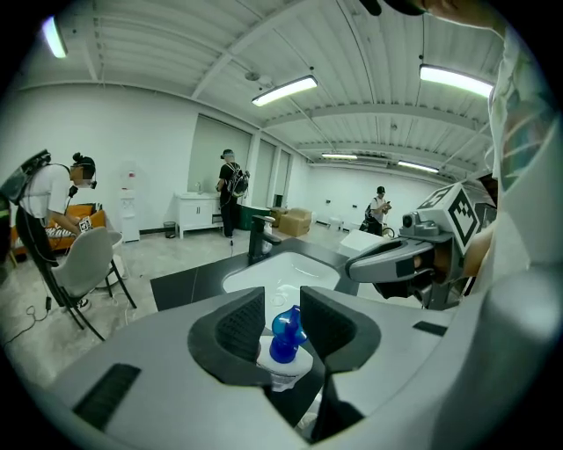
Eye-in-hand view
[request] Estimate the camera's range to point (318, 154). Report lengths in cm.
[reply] approximately 483.5 cm
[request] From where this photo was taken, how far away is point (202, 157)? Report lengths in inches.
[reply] approximately 99.9 in
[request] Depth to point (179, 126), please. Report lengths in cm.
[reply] approximately 184.9 cm
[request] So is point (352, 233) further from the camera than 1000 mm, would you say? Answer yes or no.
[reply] yes
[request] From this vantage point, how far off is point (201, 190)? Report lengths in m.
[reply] approximately 2.675 m
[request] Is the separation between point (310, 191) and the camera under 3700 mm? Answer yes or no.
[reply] no
